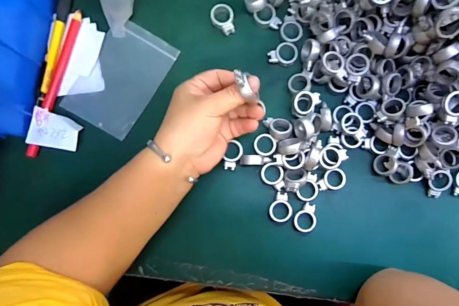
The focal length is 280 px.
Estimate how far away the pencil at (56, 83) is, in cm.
31.7
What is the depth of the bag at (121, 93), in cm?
32.6
